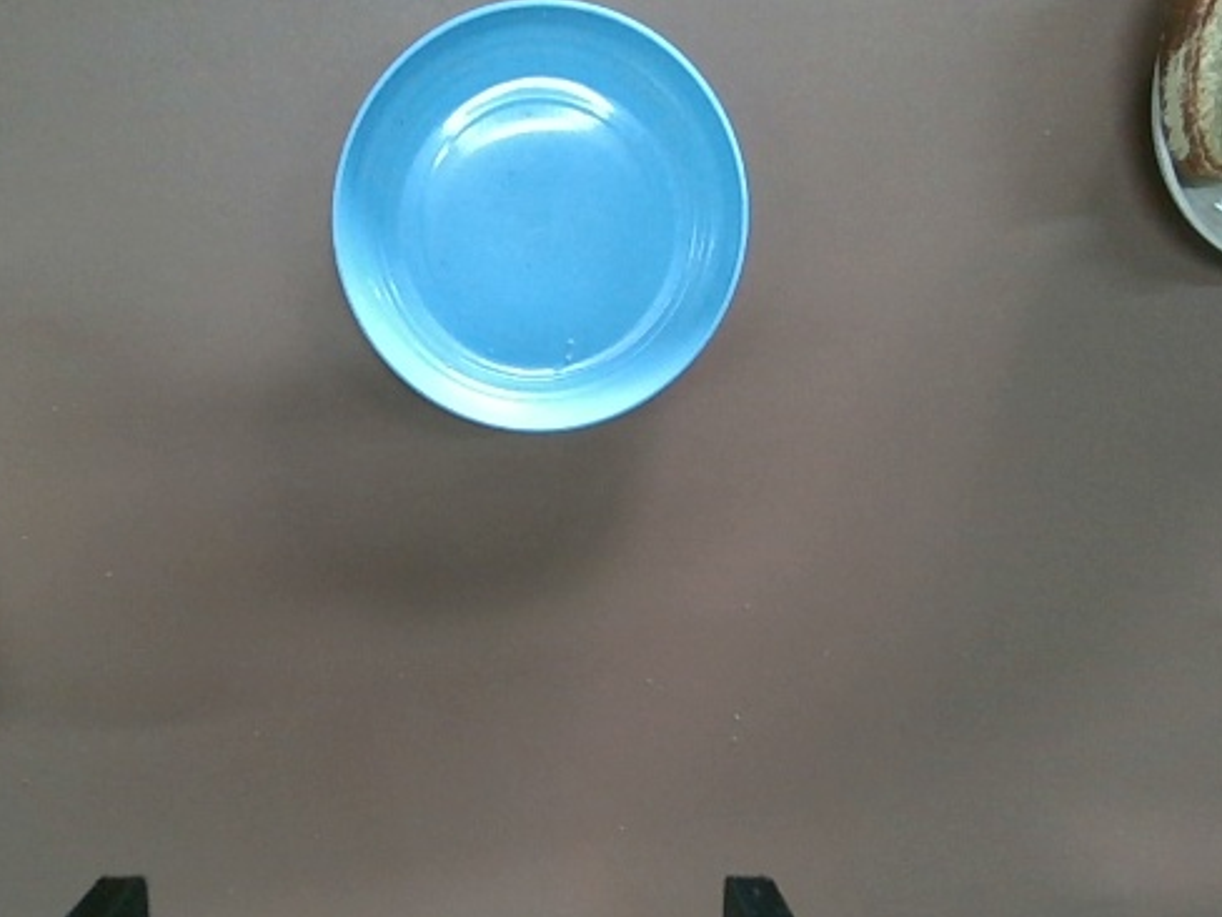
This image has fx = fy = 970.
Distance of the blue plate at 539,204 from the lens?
47.6 centimetres
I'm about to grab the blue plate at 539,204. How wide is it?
19.6 centimetres
